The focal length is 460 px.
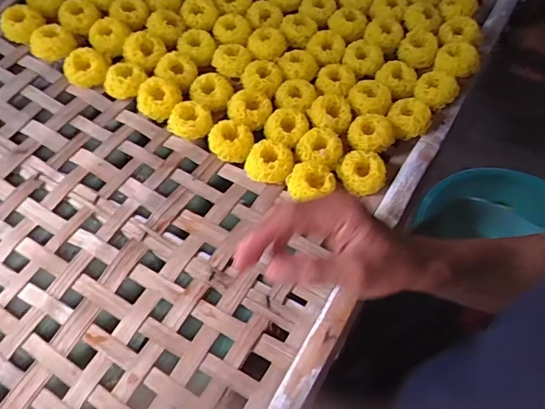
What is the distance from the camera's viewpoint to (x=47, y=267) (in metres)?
0.469

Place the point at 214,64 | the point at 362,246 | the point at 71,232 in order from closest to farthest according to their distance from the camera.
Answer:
1. the point at 362,246
2. the point at 71,232
3. the point at 214,64

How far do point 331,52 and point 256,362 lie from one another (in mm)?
379

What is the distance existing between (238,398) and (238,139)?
0.266 m

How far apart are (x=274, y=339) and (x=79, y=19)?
478mm

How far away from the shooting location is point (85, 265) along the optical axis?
1.546 ft

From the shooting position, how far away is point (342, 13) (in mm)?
609

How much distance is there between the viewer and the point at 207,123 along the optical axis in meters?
0.538

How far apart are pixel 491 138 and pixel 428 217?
1.154ft

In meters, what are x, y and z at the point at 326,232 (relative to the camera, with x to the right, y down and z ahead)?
(0.039, 0.020, 0.331)

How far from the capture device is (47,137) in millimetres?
536

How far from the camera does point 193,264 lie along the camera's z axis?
47.3 centimetres

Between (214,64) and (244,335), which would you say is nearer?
(244,335)

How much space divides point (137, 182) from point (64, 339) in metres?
0.176

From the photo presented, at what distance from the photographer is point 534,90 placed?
1.306 m

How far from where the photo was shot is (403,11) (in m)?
0.609

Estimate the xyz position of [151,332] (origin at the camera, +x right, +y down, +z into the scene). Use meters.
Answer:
(-0.116, 0.123, 0.445)

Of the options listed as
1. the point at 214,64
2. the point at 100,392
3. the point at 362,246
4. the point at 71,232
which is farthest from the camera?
the point at 214,64

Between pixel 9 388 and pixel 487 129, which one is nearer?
pixel 9 388

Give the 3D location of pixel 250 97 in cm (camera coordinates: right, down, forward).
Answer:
(-2.5, -12.7, 54.9)

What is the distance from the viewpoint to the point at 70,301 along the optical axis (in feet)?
1.490

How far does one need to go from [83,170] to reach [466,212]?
36.46 inches

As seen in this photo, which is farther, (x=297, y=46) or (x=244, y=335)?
(x=297, y=46)
